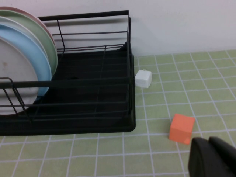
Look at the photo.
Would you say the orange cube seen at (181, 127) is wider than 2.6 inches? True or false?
false
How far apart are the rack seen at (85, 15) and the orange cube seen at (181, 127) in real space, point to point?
392 millimetres
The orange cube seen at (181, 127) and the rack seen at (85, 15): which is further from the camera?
the rack
